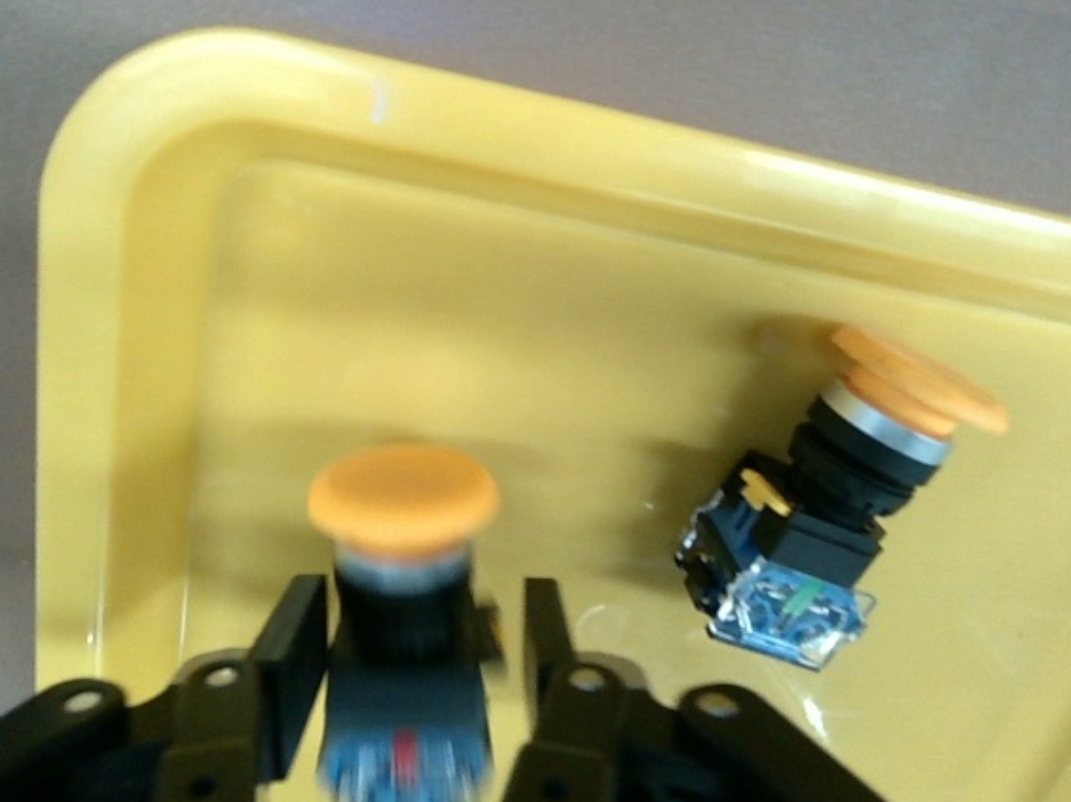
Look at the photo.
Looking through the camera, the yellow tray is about 0.124 m away.
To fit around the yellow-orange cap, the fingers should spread 0.041 m.
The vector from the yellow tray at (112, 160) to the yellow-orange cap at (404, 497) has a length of 0.084 m.
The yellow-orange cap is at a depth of 0.155 m.
